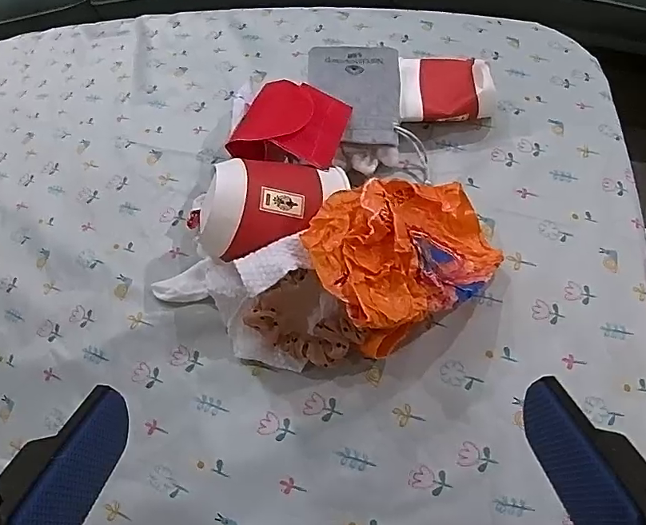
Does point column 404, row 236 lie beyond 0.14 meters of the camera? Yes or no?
yes
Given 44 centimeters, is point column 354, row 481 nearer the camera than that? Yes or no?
yes
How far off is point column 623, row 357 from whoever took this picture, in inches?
10.9 inches
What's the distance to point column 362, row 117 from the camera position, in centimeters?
37.0 centimeters
